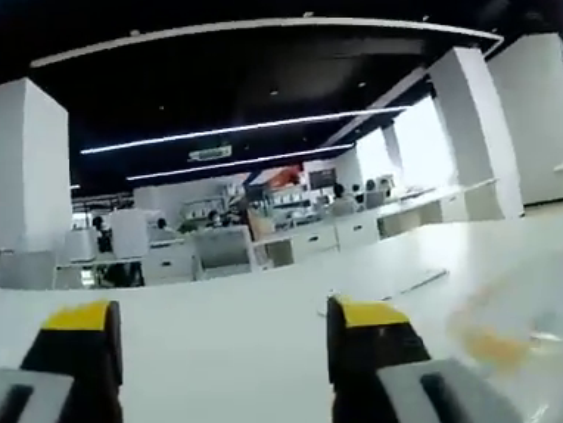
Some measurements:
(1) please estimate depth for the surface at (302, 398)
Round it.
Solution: It's roughly 11 inches from the lens.
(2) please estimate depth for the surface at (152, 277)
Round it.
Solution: It's roughly 87 inches from the lens.
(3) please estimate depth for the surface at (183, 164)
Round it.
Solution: It's roughly 188 inches from the lens.
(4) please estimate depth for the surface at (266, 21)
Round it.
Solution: It's roughly 97 inches from the lens.
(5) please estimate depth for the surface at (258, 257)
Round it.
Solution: It's roughly 92 inches from the lens.
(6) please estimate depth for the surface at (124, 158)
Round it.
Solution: It's roughly 179 inches from the lens.
